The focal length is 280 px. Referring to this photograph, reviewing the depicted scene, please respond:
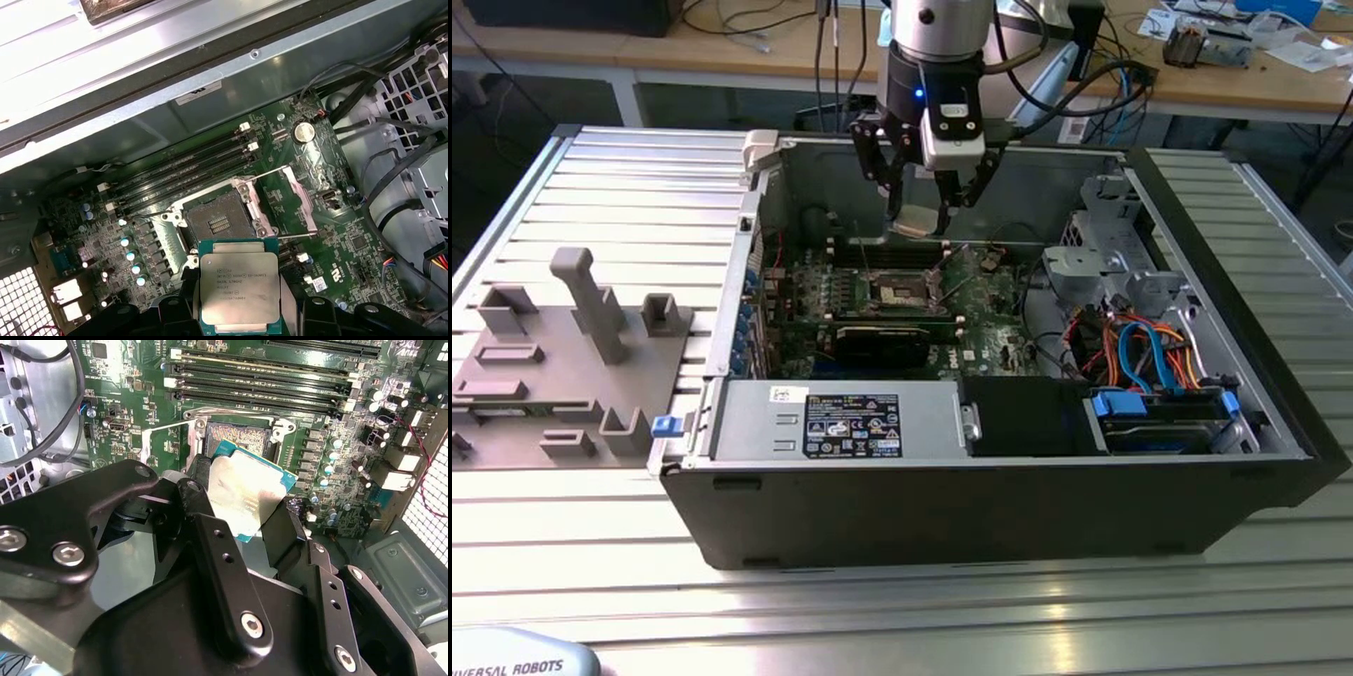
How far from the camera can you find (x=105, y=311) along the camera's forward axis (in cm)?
10.0

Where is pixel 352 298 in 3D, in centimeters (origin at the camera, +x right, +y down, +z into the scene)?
(12.8, 12.7, 27.3)

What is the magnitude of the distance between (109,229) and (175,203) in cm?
7.1

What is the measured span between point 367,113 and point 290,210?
0.442ft

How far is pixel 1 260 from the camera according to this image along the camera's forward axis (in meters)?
0.203

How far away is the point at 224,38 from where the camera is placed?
13.0cm

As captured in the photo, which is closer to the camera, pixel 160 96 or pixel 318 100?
pixel 160 96

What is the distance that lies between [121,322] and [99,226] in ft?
0.673

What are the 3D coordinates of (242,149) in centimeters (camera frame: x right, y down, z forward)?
(1.8, -2.2, 27.3)

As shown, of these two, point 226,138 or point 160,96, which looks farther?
point 226,138

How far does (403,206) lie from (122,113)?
0.922 ft

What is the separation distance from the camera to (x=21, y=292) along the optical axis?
0.220 metres

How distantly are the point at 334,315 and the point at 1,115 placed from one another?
35.9 cm

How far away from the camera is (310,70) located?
20.7cm

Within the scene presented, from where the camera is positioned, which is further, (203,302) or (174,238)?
(174,238)

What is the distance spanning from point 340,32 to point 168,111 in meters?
0.097

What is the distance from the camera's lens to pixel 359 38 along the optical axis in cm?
16.8

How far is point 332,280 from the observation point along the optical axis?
0.274m

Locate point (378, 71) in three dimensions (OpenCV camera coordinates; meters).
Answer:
(0.148, -0.096, 0.263)

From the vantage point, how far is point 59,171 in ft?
0.702

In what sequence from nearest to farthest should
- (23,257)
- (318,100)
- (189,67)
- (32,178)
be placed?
(189,67) → (32,178) → (23,257) → (318,100)

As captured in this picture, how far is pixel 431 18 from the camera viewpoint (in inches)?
8.04

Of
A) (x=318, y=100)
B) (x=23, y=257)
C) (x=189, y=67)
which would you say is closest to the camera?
(x=189, y=67)
